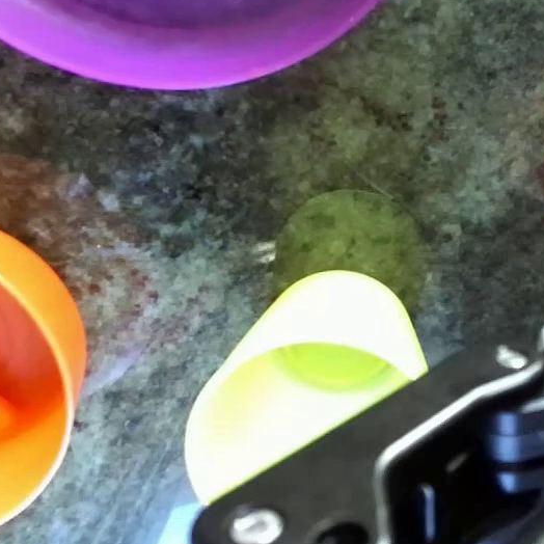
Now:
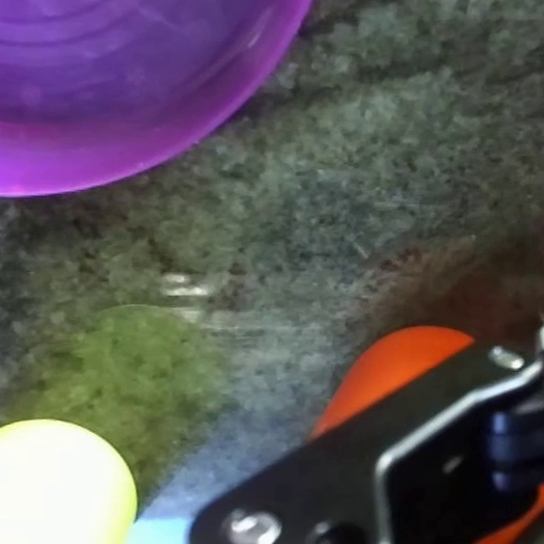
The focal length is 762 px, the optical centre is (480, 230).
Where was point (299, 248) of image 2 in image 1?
[484, 69]
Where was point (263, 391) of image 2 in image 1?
[484, 203]
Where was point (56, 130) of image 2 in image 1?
[263, 21]
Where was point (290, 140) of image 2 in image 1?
out of view
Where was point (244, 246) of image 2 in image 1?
[439, 80]
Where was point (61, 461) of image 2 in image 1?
[355, 290]
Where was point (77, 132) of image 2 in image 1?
[280, 17]
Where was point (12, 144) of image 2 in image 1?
[234, 42]
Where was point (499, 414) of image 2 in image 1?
on the gripper
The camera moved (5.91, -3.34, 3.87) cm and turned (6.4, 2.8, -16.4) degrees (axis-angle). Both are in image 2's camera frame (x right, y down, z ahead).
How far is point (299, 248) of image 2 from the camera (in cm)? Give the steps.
Match in image 1: (484, 69)
Lens distortion: small
With the camera's turn undone = (484, 69) rotated by (-6.4, -2.8, 16.4) degrees = (480, 157)
Parallax in x = 480 - 299 = 181 px
Pixels from centre = 480 - 480 = 0 px
Depth = (focal length * move right - pixels from centre * move ahead) / parallax = (762 * 5.91 - 0 * 3.87) / 181 = (4503.42 - 0) / 181 = 4503.42 / 181 = 24.9 cm
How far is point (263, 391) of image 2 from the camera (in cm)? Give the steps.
Match in image 1: (484, 203)
Lens distortion: small
With the camera's turn undone = (484, 203) rotated by (-6.4, -2.8, 16.4) degrees = (443, 284)
Parallax in x = 443 - 263 = 180 px
Pixels from centre = 443 - 480 = -37 px
Depth = (focal length * move right - pixels from centre * move ahead) / parallax = (762 * 5.91 - (-37) * 3.87) / 180 = (4503.42 - (-143.19)) / 180 = 4646.61 / 180 = 25.8 cm
